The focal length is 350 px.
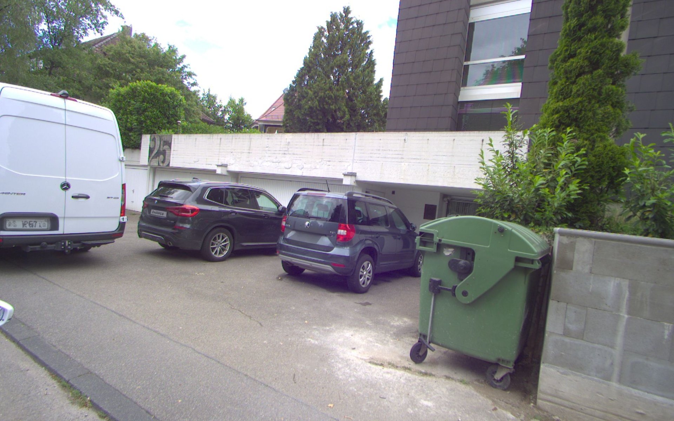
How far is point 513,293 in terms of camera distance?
9.53 feet

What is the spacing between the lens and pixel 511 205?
4.23 m

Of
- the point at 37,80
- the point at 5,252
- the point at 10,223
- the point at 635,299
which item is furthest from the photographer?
the point at 37,80

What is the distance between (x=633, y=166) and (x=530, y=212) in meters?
1.17

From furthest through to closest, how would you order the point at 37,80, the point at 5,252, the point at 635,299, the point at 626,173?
the point at 37,80 > the point at 5,252 > the point at 626,173 > the point at 635,299

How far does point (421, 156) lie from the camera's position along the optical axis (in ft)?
29.2

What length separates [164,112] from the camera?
51.5ft

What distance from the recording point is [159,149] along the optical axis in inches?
585

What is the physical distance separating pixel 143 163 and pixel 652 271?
17.2 m

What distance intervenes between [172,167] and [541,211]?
46.1 feet

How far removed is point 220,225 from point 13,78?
1595cm

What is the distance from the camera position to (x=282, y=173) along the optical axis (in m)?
11.3

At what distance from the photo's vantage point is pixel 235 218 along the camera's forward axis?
7487 millimetres

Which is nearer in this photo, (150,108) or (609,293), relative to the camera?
(609,293)

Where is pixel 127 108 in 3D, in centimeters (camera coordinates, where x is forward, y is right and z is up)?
(1607, -979, 498)

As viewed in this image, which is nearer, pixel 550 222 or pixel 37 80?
pixel 550 222

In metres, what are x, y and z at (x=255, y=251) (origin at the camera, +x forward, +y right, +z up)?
(9.29, -2.23, -0.81)

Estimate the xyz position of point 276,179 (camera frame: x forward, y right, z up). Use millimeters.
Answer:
(12240, -2208, 1393)

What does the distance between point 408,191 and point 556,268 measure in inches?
339

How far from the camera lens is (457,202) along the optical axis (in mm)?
11353

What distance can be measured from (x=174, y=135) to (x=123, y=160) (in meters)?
11.7

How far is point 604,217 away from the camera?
431 centimetres

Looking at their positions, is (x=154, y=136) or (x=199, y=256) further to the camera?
(x=154, y=136)
